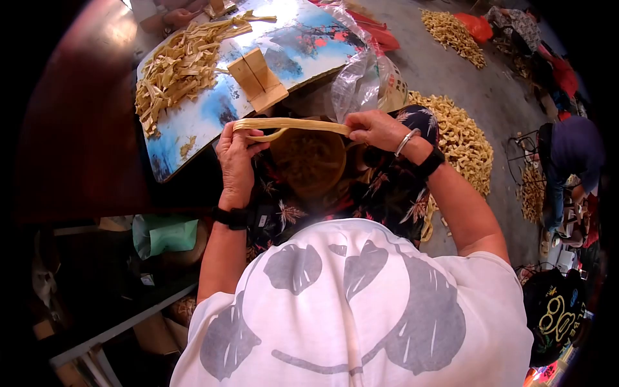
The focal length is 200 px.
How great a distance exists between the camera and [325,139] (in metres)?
0.66

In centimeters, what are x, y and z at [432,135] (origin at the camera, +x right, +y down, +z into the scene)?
(27.6, -16.9, 35.8)

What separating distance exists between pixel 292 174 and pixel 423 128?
444 mm

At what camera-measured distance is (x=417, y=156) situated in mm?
265

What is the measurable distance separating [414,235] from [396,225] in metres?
0.05

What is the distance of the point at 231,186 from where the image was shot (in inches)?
11.82

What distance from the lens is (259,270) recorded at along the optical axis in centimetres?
24.3

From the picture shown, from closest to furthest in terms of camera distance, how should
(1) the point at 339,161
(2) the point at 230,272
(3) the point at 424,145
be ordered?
(3) the point at 424,145 < (2) the point at 230,272 < (1) the point at 339,161

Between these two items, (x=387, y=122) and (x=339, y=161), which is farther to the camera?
(x=339, y=161)

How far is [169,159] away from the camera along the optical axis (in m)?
0.36

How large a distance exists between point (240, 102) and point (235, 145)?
0.13 meters

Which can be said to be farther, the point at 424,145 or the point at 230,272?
the point at 230,272

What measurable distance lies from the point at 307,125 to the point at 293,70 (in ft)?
0.49

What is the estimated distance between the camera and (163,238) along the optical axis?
22.14 inches

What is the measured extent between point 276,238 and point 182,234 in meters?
0.44

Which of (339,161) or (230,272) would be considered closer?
(230,272)

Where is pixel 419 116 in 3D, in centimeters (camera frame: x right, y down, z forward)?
(24.6, -21.0, 35.7)

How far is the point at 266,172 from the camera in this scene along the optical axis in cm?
49.2

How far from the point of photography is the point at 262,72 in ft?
1.10

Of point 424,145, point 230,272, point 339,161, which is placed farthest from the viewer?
point 339,161

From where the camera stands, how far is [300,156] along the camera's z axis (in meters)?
0.69

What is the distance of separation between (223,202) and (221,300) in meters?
0.15

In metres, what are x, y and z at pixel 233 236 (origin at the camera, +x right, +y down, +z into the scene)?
(-0.123, 0.041, 0.306)
